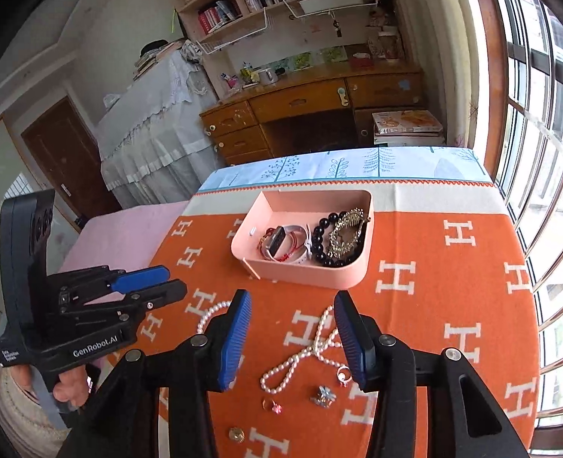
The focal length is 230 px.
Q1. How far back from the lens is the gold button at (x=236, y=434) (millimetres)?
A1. 173 mm.

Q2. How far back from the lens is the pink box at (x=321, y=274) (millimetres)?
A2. 245 mm.

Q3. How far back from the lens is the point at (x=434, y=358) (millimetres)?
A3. 63 mm.

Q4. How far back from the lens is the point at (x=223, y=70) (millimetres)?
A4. 1270 mm.

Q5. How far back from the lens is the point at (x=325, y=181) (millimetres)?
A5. 412 mm.

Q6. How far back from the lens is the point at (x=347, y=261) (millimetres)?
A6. 268 mm.

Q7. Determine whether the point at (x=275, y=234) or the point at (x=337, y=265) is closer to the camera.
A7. The point at (x=337, y=265).

